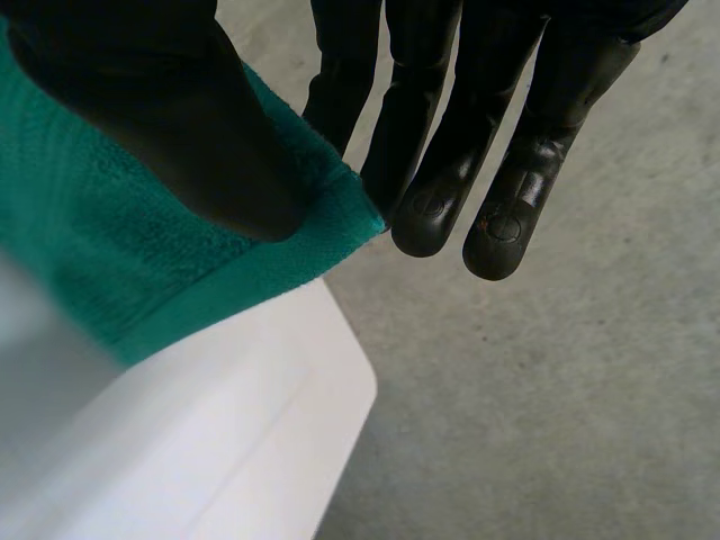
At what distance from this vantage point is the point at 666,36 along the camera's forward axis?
0.576m

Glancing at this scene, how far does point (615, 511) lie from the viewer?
765 millimetres

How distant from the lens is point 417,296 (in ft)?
2.509

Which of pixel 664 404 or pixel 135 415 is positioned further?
pixel 664 404

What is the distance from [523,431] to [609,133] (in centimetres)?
50.7

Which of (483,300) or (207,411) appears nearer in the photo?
(207,411)

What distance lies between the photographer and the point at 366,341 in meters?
0.816

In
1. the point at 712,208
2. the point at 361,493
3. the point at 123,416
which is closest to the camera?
the point at 123,416

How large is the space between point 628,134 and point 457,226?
26.9 cm

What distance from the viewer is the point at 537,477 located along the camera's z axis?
790 millimetres

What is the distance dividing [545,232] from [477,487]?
498 mm

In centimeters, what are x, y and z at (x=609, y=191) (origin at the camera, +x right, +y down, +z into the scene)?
(36.9, -10.9, 64.1)

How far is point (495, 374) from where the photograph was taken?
2.503 ft

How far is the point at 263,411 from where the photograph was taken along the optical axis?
0.510 metres

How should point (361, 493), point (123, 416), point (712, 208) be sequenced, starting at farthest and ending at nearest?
point (361, 493), point (712, 208), point (123, 416)

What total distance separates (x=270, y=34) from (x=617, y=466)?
92.3 cm

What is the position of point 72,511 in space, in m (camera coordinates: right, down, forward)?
(-0.196, 0.169, 0.303)

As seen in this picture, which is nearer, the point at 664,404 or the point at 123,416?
the point at 123,416

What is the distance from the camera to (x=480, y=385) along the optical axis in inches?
30.53

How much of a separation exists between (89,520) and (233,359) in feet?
0.690

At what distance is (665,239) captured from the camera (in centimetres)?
63.7

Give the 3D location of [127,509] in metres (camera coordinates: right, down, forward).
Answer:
(-0.174, 0.185, 0.335)

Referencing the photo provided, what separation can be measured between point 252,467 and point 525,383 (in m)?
0.493
